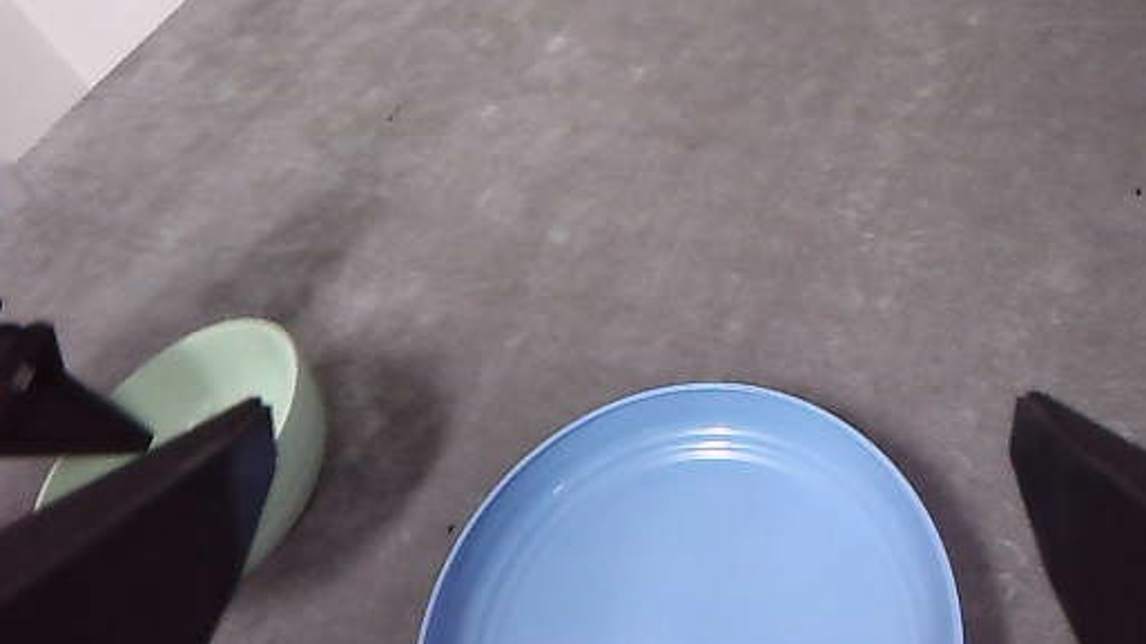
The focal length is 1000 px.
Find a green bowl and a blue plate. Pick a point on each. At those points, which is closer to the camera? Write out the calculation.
Green bowl: pixel (230, 362), depth ≈ 50.4 cm
Blue plate: pixel (705, 555), depth ≈ 39.3 cm
Comparison: 39.3 < 50.4
Closer to the camera: blue plate
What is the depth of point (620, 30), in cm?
67.8
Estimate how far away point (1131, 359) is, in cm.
40.3
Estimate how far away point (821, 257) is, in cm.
48.7
